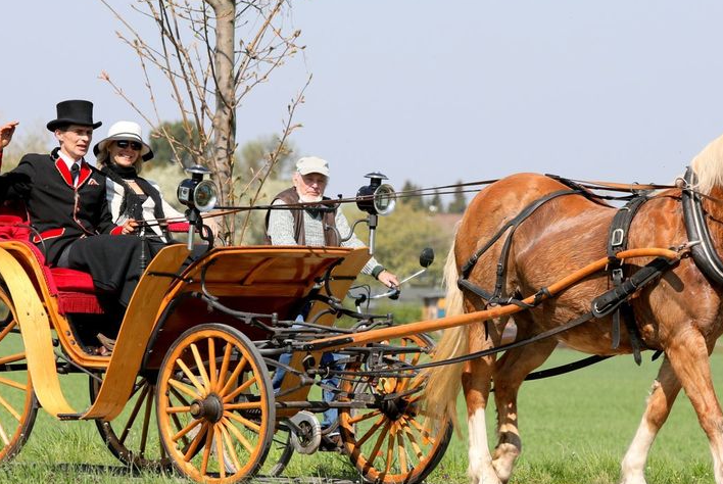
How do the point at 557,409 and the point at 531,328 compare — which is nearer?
the point at 531,328

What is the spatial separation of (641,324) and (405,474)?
132 inches

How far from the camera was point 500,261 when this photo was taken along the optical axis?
1783 cm

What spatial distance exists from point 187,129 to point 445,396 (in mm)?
3336

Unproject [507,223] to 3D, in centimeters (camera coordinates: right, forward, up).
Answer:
(92, 1805, 12)

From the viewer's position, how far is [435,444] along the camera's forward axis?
18.8 meters

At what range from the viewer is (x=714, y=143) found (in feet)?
52.7

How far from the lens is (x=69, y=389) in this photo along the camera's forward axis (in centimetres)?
4832

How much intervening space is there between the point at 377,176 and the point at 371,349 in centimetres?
111

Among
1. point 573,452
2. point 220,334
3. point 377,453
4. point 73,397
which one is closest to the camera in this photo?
point 220,334

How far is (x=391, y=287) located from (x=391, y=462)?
128 centimetres

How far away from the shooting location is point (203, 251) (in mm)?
17297

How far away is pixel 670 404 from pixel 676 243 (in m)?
1.50

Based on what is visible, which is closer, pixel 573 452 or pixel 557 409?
pixel 573 452

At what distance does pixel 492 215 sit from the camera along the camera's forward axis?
18502mm

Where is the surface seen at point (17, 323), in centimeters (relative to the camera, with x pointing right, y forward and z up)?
(-220, 1828, -52)

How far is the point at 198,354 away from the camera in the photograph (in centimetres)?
1707

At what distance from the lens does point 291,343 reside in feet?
57.0

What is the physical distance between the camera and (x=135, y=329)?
57.5 feet

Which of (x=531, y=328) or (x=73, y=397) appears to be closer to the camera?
(x=531, y=328)

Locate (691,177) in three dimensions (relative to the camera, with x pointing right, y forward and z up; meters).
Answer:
(1.87, 16.13, 0.37)

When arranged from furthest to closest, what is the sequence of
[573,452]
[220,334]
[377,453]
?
[573,452] > [377,453] > [220,334]

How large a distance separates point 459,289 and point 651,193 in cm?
202
